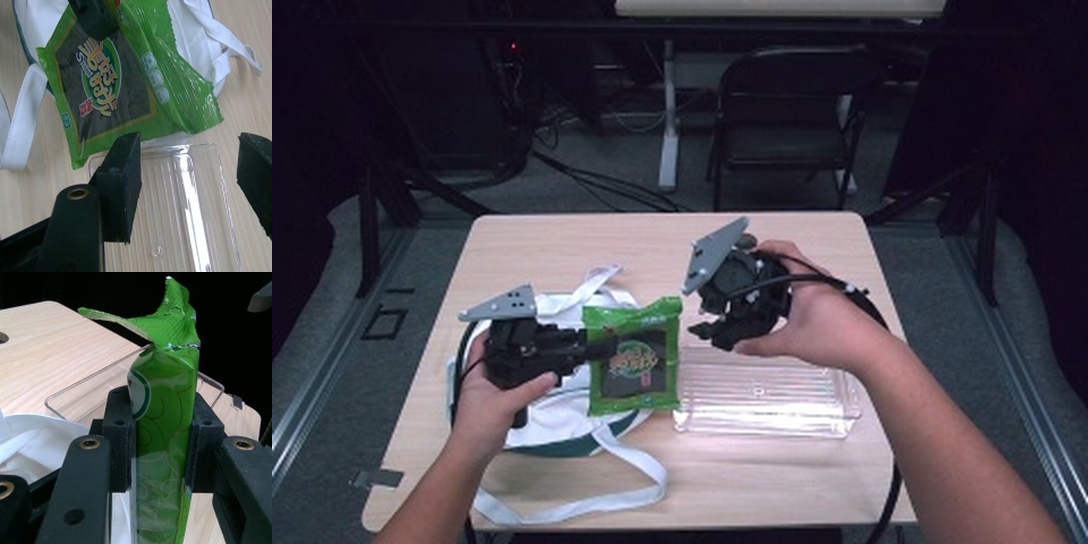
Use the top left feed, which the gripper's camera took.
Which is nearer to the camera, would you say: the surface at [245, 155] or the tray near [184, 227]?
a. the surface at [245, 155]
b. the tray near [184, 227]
a
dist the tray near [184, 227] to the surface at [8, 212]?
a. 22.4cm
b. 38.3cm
a
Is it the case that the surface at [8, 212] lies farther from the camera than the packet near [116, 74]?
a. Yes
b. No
a
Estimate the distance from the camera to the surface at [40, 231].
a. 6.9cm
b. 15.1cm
a
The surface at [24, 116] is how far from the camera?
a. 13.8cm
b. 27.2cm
b
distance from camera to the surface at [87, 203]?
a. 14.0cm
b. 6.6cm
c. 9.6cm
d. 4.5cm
b
